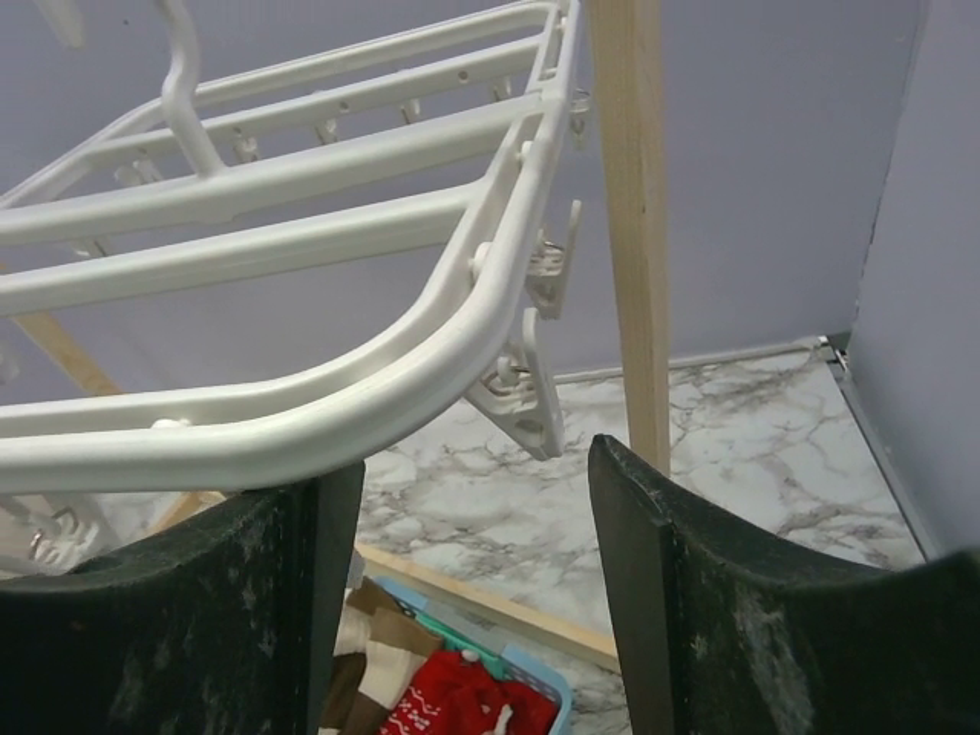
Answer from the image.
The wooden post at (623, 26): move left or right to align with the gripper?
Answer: left
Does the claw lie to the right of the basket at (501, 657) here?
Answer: no
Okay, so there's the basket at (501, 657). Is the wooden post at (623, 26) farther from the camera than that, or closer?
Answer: closer
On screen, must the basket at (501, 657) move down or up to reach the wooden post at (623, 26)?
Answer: up
